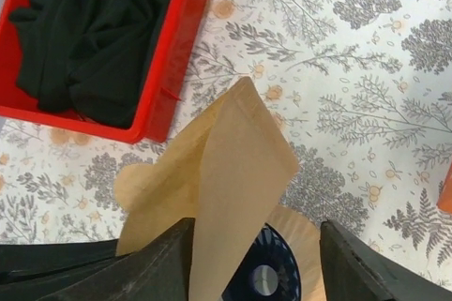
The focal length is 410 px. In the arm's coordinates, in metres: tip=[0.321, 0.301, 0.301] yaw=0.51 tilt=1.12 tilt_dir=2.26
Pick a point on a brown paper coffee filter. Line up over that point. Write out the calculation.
Brown paper coffee filter: at (218, 177)
Spot straight below the gripper: (357, 251)
Offset right in the picture ≈ -0.006 m
Offset up in the picture ≈ 0.015 m
Picture right, in the arm's axes = (cos(yaw), sin(yaw)) = (cos(0.51), sin(0.51)) = (0.873, 0.488)
Picture up, in the arm's axes = (-sin(yaw), cos(yaw)) = (-0.488, 0.873)
Move = offset right · picture right + offset up · picture up = -0.006 · (0.873, 0.488) + 0.015 · (-0.488, 0.873) = (-0.013, 0.010) m
Goal = tip + move = (0.321, 0.301) + (-0.013, 0.010) = (0.308, 0.311) m
Length of the move = √((-0.013)² + 0.010²) = 0.016 m
Lined up already (within 0.02 m)? 0.016 < 0.02, so yes
